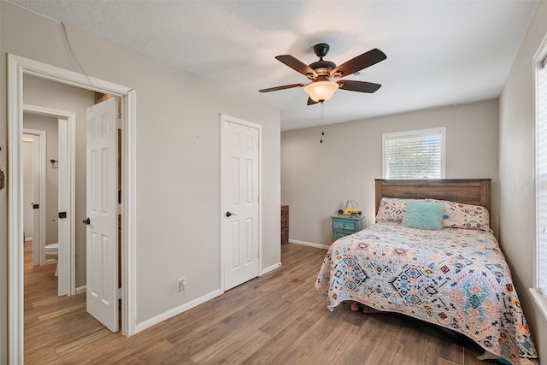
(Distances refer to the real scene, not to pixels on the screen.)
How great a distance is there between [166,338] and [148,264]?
65 centimetres

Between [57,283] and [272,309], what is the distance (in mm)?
2845

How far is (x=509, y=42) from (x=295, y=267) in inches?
139

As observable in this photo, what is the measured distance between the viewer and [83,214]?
3.14m

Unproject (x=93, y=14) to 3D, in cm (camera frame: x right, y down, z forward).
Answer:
(-124, -116, 174)

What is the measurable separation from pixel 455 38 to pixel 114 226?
3262mm

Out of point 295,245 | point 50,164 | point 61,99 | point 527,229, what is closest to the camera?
point 527,229

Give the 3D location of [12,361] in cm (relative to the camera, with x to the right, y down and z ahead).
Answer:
(-168, 115, 162)

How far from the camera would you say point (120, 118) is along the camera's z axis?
228cm

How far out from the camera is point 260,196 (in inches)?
143

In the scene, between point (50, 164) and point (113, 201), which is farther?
point (50, 164)

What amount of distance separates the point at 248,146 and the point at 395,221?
2455 millimetres

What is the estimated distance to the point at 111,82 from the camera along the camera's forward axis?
2.09 m

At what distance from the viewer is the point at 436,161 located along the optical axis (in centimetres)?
394

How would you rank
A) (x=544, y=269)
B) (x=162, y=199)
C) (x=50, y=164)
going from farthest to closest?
(x=50, y=164), (x=162, y=199), (x=544, y=269)

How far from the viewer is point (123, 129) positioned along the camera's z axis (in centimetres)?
220

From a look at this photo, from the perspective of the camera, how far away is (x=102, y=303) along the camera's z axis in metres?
2.38

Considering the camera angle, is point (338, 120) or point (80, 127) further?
point (338, 120)

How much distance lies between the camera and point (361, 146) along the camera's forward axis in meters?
4.67

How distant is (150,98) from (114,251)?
143cm

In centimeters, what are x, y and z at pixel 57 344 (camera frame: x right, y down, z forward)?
(-178, 134, 208)

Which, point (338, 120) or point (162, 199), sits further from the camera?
point (338, 120)

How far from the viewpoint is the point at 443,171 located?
3.87 meters
